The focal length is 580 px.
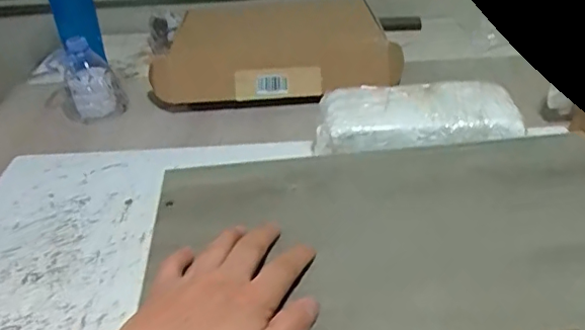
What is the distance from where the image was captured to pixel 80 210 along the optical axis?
2.500 feet

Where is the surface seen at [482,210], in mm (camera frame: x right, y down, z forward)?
(140, 33, 429)

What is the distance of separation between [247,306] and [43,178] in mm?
573

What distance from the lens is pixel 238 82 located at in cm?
96.9

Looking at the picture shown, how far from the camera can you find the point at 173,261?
37.3cm

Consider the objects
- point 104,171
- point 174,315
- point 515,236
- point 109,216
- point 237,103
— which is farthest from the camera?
point 237,103

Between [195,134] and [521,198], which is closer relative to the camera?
[521,198]

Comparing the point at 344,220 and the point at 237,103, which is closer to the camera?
the point at 344,220

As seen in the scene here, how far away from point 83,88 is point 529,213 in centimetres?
73.6

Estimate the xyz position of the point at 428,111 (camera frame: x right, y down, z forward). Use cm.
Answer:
(16.2, -6.3, 69.6)

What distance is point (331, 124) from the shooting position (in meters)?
0.693

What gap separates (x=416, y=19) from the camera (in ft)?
4.092

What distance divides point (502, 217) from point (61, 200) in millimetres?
579

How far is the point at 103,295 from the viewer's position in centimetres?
62.4

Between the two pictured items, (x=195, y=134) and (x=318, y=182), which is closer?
(x=318, y=182)

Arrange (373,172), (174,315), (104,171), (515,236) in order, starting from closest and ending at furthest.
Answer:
(174,315) < (515,236) < (373,172) < (104,171)

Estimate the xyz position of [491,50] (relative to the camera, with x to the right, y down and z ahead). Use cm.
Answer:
(39.9, -23.0, 117.0)

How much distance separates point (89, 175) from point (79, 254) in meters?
0.169

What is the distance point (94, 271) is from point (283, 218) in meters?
0.297

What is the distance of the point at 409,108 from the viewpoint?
2.299 ft

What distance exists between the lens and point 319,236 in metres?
0.413

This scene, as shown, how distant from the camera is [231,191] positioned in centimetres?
46.8
